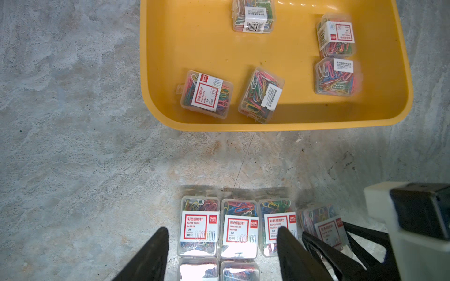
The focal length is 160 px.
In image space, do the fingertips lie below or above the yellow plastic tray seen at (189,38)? Below.
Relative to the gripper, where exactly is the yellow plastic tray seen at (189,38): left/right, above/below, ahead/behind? Left by 53 millimeters, up by 116 millimeters, forward by 243 millimeters.
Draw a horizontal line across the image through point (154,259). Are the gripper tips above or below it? Above.
